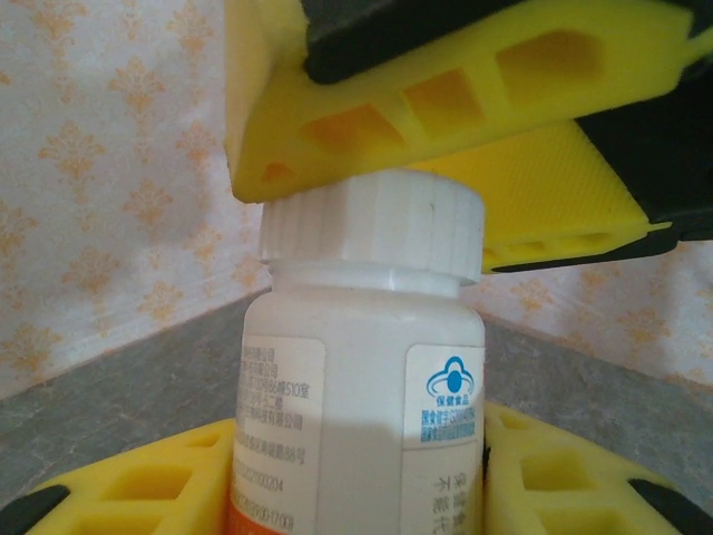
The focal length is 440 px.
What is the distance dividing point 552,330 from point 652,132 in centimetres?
61.0

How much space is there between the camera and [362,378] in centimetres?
6.2

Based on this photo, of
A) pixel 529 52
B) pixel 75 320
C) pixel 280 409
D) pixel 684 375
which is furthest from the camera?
pixel 684 375

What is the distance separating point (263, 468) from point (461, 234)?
4.8 centimetres

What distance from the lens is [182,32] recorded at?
1.568 feet

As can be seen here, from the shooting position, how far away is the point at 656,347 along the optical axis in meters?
0.57

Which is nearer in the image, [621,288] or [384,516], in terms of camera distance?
[384,516]

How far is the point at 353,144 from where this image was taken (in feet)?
0.19

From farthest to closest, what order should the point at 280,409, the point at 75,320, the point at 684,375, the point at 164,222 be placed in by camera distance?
the point at 684,375 → the point at 164,222 → the point at 75,320 → the point at 280,409

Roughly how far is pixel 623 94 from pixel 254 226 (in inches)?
24.53

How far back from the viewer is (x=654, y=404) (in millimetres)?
474

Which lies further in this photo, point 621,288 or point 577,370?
point 621,288

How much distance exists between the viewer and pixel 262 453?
0.07 meters

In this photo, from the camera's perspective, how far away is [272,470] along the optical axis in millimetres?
64

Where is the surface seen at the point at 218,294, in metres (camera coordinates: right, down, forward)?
(-0.187, 0.037, 0.618)

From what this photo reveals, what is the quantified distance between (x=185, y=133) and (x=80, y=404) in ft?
1.02

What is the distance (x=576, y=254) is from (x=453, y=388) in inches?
2.08

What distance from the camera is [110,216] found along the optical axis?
0.47m

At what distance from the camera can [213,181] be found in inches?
22.20

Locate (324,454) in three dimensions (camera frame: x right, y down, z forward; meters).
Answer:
(-0.004, 0.026, 0.062)

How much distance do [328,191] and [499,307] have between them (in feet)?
2.13

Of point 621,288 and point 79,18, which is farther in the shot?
point 621,288

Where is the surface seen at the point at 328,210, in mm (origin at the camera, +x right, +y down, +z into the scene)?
(-3, -9, 67)
